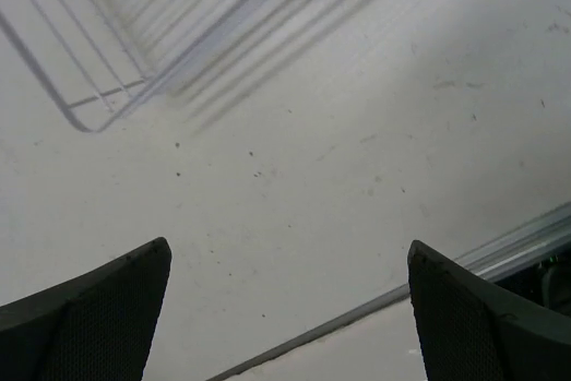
Q: tool tip to the dish rack at pixel [115, 19], distance please
A: Close to 39.3 cm.
